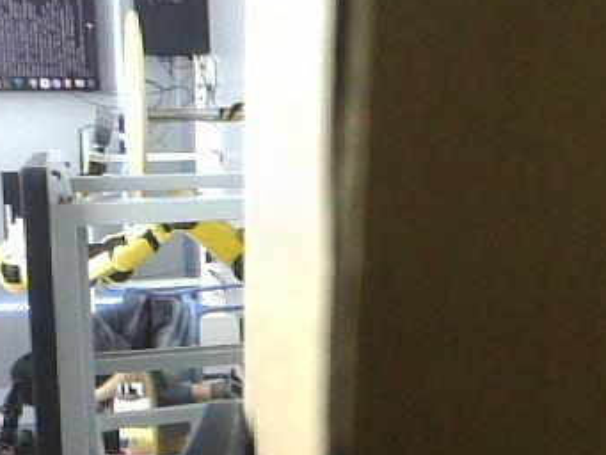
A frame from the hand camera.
[request] Between point (x=482, y=441) and point (x=77, y=119), which is further from where the shot was taken?
[reply] point (x=77, y=119)
[request] Estimate the distance from the camera to point (x=55, y=48).
[reply] 4.30 m
[request] Depth check: which is nearer the camera, point (x=183, y=27) or point (x=498, y=244)?
[reply] point (x=498, y=244)
[request] What is the distance between the camera and point (x=462, y=381)?
[reply] 0.09 m
[request] How far is point (x=498, y=244) away from point (x=77, y=43)?
[reply] 4.48 m
[request] Using depth, how far is point (x=462, y=381) from point (x=183, y=27)?
[reply] 3.88 m
[request] Tell me the distance from the camera to point (x=77, y=43).
[reply] 4.32 m
